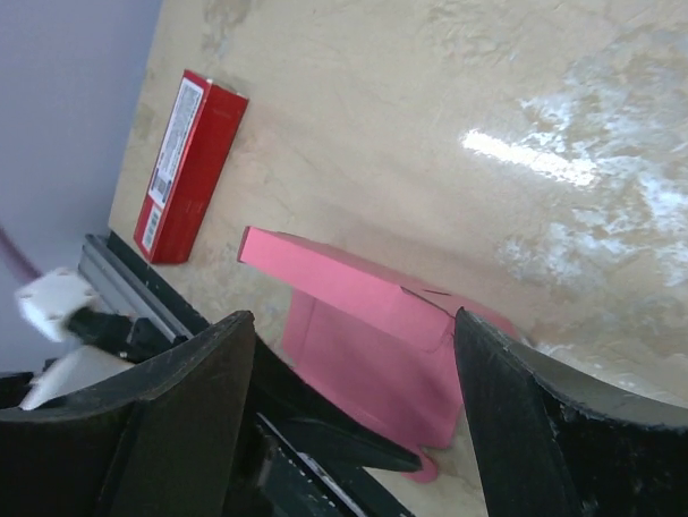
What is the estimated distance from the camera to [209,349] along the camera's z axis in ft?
0.346

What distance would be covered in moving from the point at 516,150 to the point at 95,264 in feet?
1.859

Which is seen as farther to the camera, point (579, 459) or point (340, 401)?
point (340, 401)

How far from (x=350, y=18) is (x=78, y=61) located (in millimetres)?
375

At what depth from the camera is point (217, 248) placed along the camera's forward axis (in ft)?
1.463

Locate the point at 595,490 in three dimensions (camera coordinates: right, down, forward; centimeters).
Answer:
(3.5, 3.2, 6.0)

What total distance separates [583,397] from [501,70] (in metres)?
0.246

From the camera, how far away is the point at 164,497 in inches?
3.16

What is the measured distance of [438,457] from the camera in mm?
284

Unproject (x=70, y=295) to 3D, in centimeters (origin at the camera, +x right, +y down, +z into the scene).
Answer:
(-9.7, 1.3, 15.9)

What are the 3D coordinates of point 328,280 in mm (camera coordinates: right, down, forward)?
(-8, 12, 240)

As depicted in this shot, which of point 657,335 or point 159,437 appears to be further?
point 657,335

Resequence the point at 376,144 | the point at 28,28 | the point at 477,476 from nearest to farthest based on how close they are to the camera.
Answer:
1. the point at 477,476
2. the point at 376,144
3. the point at 28,28

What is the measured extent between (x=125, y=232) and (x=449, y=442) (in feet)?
1.567

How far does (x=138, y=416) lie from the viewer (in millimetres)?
71

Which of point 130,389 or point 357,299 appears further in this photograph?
point 357,299

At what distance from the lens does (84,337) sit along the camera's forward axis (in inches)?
5.86

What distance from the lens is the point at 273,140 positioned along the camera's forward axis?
0.399 metres

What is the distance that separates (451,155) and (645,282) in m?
0.133

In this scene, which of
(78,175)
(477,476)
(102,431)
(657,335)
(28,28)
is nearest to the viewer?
(102,431)

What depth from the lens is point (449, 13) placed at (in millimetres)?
294

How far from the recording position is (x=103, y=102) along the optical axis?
570 mm

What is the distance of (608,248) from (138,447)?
235 mm
